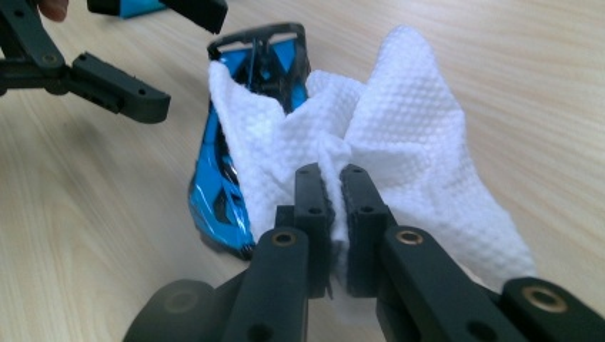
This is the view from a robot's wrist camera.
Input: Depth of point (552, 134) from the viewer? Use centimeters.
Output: about 16.4 centimeters
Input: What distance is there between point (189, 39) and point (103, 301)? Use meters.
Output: about 0.223 meters
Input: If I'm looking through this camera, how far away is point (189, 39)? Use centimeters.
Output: about 28.0 centimeters
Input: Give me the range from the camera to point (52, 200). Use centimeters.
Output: about 20.9 centimeters
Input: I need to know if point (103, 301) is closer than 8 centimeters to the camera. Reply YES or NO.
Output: NO
